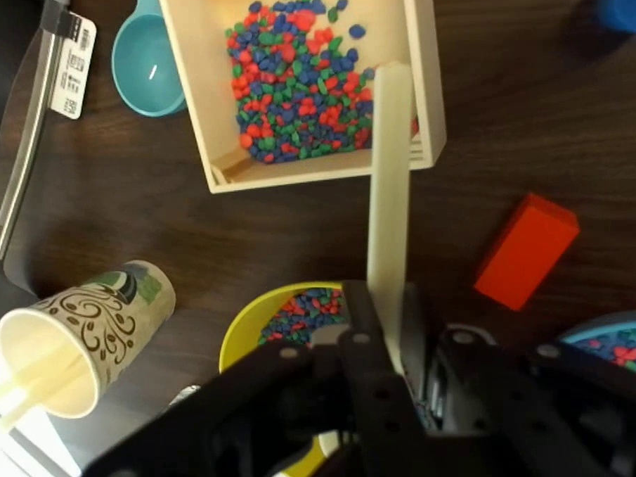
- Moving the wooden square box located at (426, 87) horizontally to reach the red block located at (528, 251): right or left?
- Right.
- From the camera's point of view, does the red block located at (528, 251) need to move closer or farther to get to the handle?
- Closer.
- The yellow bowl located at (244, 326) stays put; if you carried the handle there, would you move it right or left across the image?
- Left.
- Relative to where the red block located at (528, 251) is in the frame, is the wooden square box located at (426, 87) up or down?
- Up.
